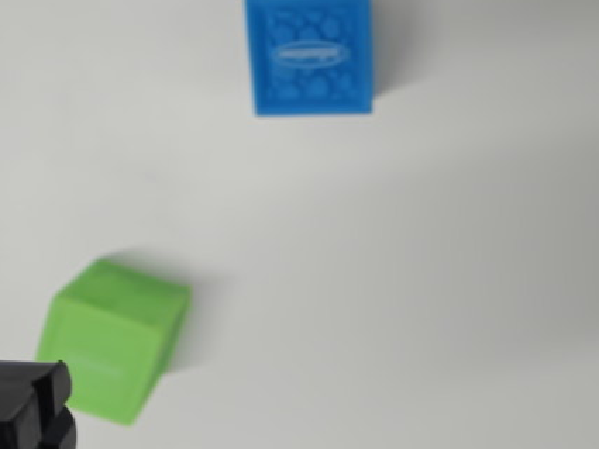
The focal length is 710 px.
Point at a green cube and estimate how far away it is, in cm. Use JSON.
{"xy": [113, 321], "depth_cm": 34.6}
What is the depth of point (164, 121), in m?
0.37
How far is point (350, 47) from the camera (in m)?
0.31
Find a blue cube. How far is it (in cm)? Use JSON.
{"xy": [310, 35], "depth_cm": 31.4}
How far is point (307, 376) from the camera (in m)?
0.41
